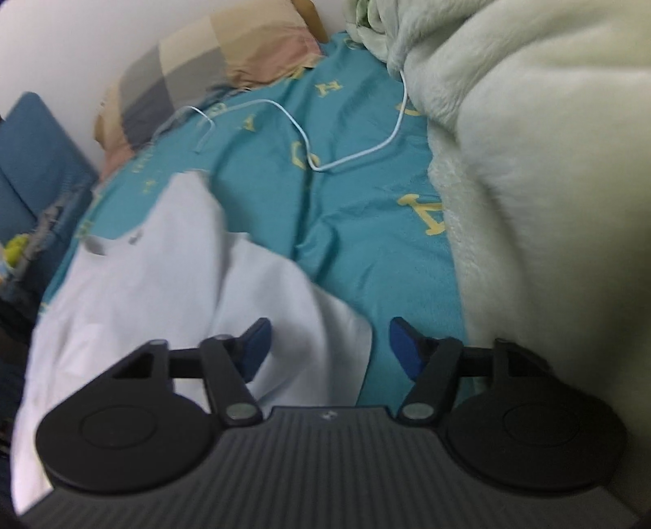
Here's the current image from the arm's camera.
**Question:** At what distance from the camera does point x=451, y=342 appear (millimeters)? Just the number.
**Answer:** 91

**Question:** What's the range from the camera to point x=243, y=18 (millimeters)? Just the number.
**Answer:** 628

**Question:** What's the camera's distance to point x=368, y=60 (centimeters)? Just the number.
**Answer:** 46.4

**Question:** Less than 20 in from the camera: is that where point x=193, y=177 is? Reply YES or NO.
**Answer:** YES

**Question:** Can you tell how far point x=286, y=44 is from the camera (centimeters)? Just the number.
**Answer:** 61.1

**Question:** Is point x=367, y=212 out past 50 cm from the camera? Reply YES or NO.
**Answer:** NO

